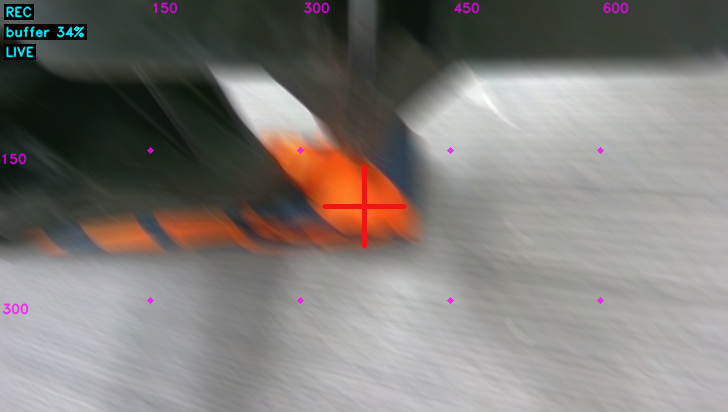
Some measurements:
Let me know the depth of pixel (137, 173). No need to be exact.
Roughly 0.12 metres from the viewpoint.
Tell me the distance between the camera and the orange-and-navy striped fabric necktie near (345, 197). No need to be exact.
The depth is 0.16 metres.
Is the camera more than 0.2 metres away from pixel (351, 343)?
no
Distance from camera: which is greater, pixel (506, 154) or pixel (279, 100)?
Pixel (279, 100) is the more distant one.
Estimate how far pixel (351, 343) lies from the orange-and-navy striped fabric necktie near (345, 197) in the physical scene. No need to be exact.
The distance is about 0.05 metres.
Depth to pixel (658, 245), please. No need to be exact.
Maybe 0.14 metres.
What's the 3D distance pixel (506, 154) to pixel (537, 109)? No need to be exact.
I'd say 0.02 metres.
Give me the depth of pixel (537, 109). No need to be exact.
Roughly 0.17 metres from the viewpoint.
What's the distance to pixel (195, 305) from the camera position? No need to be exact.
Maybe 0.19 metres.
